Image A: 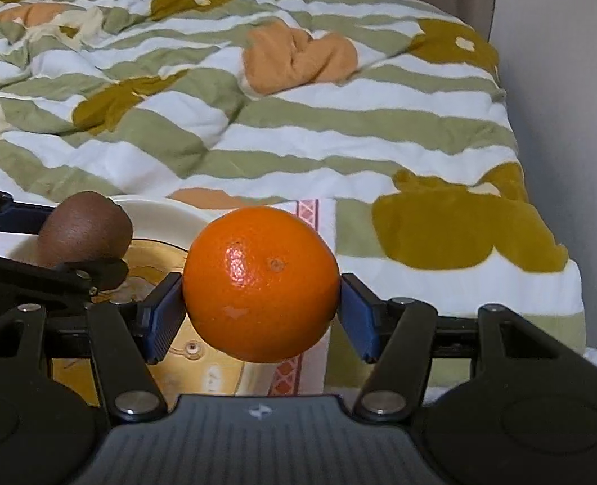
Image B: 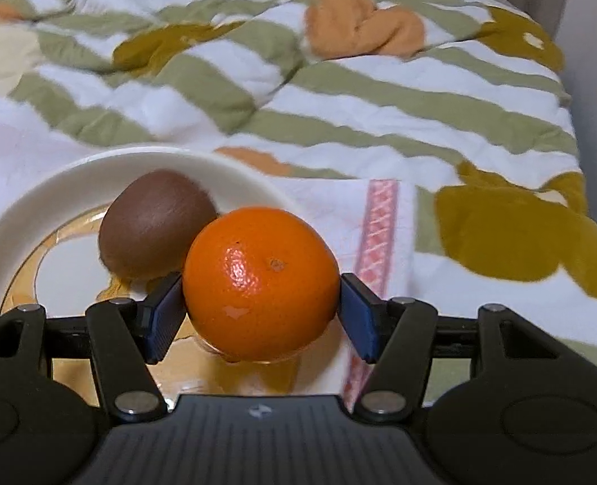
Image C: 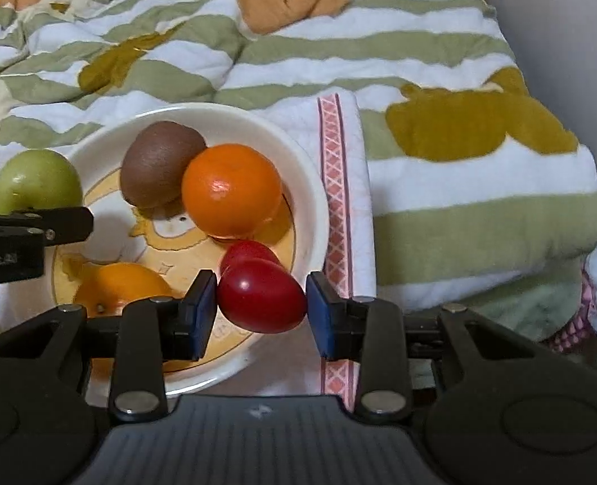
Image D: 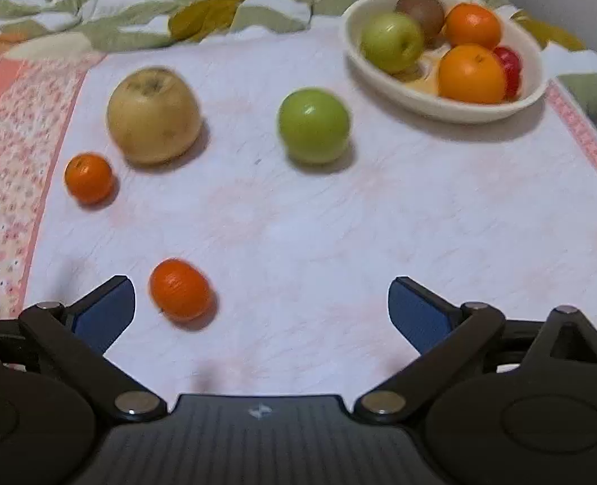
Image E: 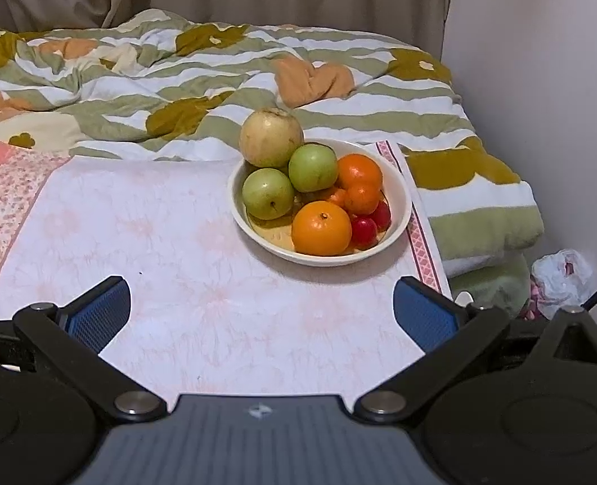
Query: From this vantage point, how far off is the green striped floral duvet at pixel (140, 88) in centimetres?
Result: 93.9 cm
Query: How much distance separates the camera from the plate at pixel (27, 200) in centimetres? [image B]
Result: 20.0 cm
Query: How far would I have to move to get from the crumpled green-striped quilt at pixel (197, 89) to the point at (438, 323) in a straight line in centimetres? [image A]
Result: 63.3 cm
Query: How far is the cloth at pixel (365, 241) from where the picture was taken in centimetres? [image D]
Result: 26.4 cm
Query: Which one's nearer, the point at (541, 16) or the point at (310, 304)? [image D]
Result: the point at (310, 304)
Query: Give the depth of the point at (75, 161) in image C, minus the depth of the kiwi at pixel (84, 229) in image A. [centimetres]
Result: 5.7 cm
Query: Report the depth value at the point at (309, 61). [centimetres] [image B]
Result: 62.1 cm
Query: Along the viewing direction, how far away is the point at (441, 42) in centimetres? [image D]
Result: 36.7 cm
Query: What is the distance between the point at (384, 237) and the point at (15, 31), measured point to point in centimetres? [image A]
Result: 99.4 cm
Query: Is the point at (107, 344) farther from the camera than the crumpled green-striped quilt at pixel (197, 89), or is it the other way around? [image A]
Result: the crumpled green-striped quilt at pixel (197, 89)
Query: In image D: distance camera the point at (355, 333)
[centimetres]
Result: 23.3 cm
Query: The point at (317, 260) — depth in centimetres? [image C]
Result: 21.0 cm
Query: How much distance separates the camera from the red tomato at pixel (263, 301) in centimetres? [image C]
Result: 13.6 cm
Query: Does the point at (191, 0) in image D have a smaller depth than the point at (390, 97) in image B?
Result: nope
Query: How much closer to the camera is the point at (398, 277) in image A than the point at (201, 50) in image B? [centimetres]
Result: 12.9 cm
